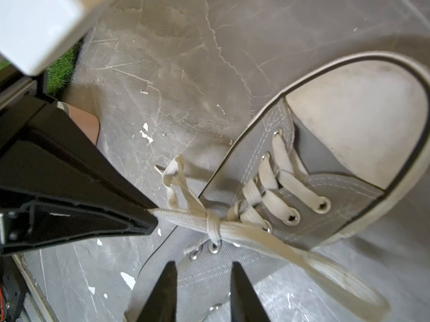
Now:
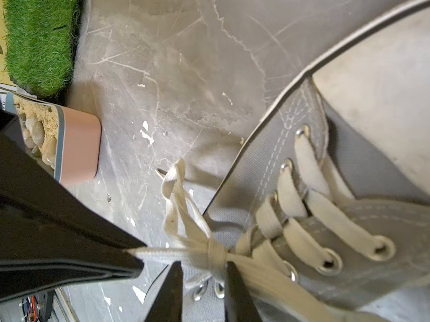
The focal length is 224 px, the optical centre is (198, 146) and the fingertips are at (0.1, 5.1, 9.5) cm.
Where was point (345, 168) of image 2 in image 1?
[303, 155]
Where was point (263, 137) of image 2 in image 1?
[250, 137]
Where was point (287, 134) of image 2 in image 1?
[267, 135]
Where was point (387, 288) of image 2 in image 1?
[326, 233]
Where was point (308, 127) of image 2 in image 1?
[281, 129]
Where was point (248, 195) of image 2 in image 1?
[236, 181]
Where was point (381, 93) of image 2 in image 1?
[325, 109]
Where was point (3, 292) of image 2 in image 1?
[42, 237]
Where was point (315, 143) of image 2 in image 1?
[286, 139]
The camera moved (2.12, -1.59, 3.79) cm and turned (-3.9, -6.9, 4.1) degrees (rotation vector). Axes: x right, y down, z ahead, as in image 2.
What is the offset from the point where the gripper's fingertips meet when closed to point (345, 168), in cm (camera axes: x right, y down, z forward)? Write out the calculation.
In image 1: (303, 155)
Lens distortion: small
Without the rotation = (303, 155) rotated by (3.9, 6.9, -4.1) degrees = (338, 131)
Shift in y = 131 - 168 = -37 px
Pixels from centre = 131 - 146 = -15 px
Depth = (focal length × move down - pixels from centre × move ahead) / shift = (224 × (-1.59) - (-15) × 3.79) / (-37) = (-356.16 - (-56.85)) / (-37) = -299.31 / (-37) = 8.1 cm
Right of the camera = (x - centre x) × depth / focal length = (345 - 198) × 8.1 / 224 = 5.3 cm
Down from the camera = (y - centre y) × depth / focal length = (168 - 146) × 8.1 / 224 = 0.8 cm
From the fingertips = (right, down, depth) - fingertips = (5.3, 0.8, 8.1) - (0.1, 5.1, 9.5) = (5.2, -4.3, -1.4) cm
Between the fingers? no
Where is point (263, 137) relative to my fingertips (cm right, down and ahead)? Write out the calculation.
In image 1: (250, 137)
Lens distortion: small
Without the rotation = (250, 137) rotated by (3.9, 6.9, -4.1) degrees = (278, 116)
Shift in y = 116 - 137 = -21 px
Pixels from centre = 116 - 146 = -30 px
Depth = (focal length × move down - pixels from centre × move ahead) / shift = (224 × (-1.59) - (-30) × 3.79) / (-21) = (-356.16 - (-113.7)) / (-21) = -242.46 / (-21) = 11.5 cm
Right of the camera = (x - centre x) × depth / focal length = (263 - 198) × 11.5 / 224 = 3.3 cm
Down from the camera = (y - centre y) × depth / focal length = (137 - 146) × 11.5 / 224 = -0.5 cm
From the fingertips = (right, down, depth) - fingertips = (3.3, -0.5, 11.5) - (0.1, 5.1, 9.5) = (3.2, -5.6, 2.0) cm
Between the fingers? no
